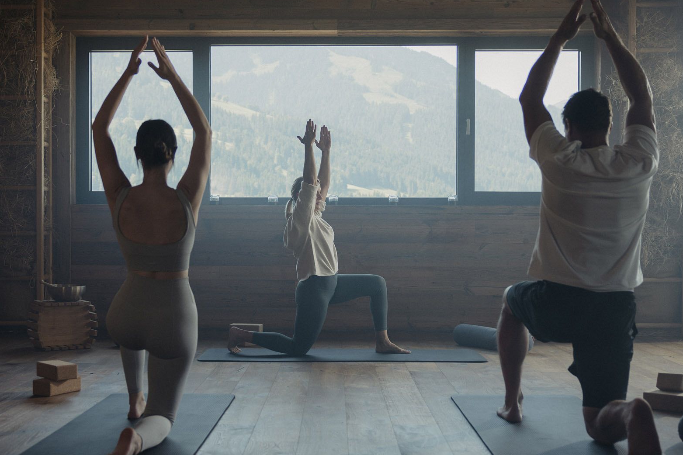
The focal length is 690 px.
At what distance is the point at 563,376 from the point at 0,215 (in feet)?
14.7

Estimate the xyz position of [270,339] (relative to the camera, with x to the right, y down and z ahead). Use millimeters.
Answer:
(-471, 746, 4541)

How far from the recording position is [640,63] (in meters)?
6.03

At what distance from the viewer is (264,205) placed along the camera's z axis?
5913mm

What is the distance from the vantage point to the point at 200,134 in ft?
8.26

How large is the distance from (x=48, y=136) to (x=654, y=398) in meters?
4.87

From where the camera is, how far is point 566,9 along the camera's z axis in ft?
19.3

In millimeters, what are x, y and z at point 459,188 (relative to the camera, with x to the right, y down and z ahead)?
(1004, -330, 6061)

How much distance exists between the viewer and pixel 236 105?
608 cm

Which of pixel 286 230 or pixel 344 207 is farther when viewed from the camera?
pixel 344 207

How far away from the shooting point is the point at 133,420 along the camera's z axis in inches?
111

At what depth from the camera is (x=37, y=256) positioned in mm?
5492

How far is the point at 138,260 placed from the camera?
8.11 ft

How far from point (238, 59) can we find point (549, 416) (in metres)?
4.21

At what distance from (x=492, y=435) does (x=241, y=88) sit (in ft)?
13.8

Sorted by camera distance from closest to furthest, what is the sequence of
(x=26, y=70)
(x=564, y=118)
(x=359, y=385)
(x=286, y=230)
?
(x=564, y=118), (x=359, y=385), (x=286, y=230), (x=26, y=70)

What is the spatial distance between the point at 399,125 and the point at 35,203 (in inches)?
125

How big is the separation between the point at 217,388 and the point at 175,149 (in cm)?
147

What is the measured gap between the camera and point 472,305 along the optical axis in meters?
5.88

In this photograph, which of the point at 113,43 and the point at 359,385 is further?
the point at 113,43

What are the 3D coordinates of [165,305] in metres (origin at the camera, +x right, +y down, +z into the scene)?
(-0.63, 0.28, 2.45)

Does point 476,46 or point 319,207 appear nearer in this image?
point 319,207

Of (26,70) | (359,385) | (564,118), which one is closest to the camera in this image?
(564,118)
